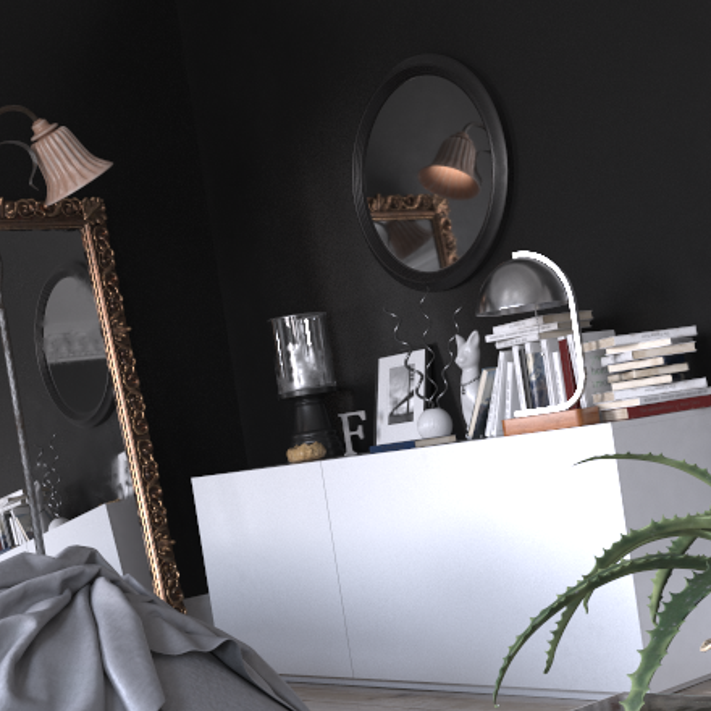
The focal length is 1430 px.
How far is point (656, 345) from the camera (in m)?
4.725
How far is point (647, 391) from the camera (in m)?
4.709
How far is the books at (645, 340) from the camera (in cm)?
471.4
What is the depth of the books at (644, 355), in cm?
472.2
